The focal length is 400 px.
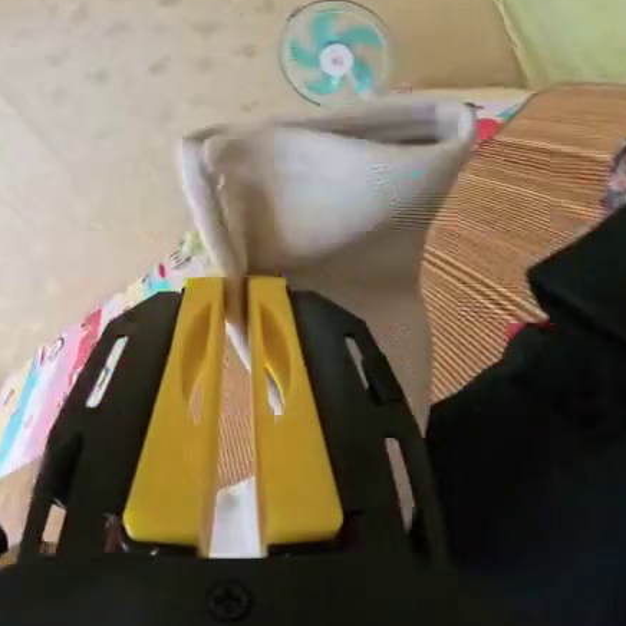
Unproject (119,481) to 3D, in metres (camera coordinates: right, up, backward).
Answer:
(-0.033, -0.030, -0.061)

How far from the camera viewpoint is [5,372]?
1.518 m

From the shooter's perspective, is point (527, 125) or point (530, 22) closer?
point (527, 125)

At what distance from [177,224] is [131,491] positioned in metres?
1.597

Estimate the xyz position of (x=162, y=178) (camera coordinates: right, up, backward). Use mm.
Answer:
(-575, 527, -1435)

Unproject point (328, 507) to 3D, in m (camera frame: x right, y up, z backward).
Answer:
(0.004, -0.033, -0.065)

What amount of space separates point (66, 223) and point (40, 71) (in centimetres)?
62.5

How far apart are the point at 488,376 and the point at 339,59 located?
1.203 m

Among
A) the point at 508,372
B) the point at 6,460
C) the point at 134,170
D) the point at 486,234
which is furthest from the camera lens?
the point at 134,170

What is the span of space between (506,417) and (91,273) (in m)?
1.591

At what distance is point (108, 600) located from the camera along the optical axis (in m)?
0.041

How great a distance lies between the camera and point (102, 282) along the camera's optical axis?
1518 millimetres

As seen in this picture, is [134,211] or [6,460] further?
[134,211]

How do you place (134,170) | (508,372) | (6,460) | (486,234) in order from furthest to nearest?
(134,170), (6,460), (486,234), (508,372)

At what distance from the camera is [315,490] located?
0.068 metres

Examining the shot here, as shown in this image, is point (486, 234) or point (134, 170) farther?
point (134, 170)

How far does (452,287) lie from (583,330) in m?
0.298

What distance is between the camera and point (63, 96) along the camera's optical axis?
3.881 ft

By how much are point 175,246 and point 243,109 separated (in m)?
0.614

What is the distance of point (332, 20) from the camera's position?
1.133 m

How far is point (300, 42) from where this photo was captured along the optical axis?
3.820 ft

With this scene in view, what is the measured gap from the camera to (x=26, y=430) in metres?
1.074

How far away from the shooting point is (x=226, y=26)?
1.277m
